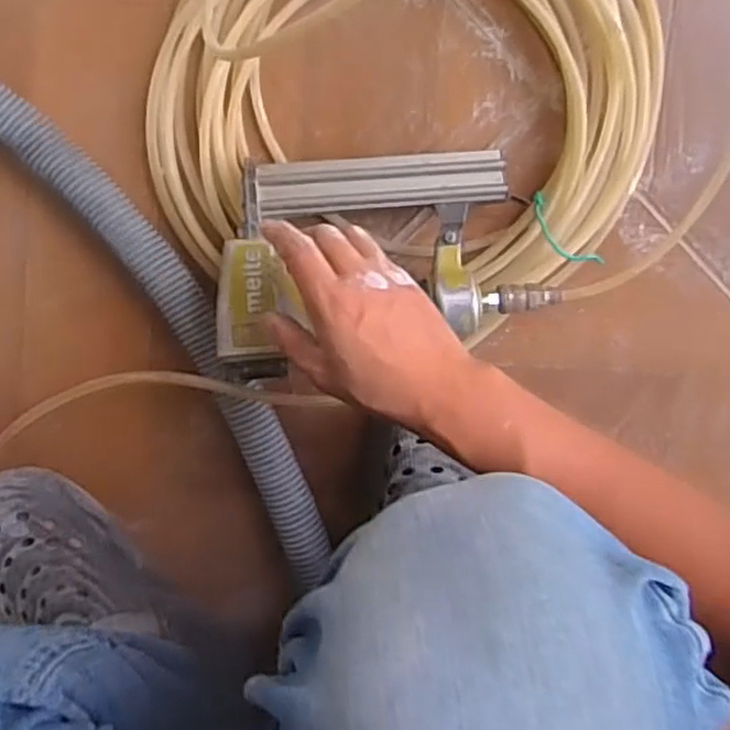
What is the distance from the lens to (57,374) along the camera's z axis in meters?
0.66

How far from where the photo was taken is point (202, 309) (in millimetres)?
605

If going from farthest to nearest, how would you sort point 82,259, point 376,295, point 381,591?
point 82,259
point 376,295
point 381,591

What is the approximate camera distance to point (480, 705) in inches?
8.20

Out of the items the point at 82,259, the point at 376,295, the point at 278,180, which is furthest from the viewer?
the point at 82,259

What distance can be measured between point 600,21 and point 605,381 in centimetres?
29.3

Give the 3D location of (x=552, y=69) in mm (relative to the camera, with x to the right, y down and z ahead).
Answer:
(153, -242, 575)

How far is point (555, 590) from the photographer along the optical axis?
0.22 metres

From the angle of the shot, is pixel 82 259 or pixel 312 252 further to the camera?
pixel 82 259

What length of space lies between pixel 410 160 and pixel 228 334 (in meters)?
0.20

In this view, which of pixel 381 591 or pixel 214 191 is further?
pixel 214 191

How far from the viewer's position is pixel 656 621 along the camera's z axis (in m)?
0.25

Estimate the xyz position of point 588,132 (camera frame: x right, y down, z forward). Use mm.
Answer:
(177, -185, 565)

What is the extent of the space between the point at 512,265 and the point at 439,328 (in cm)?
16.0

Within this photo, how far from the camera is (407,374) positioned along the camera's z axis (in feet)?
1.46

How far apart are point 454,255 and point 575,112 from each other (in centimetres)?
15.0

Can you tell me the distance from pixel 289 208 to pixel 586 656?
42.1 cm

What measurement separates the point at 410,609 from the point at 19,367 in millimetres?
531

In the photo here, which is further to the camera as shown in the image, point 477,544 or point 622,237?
point 622,237

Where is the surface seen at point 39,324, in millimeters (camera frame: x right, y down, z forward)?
(-280, -39, 641)

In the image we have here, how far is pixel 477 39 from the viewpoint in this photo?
57.3 centimetres

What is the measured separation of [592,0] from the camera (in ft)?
1.75

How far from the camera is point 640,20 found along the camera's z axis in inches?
21.46
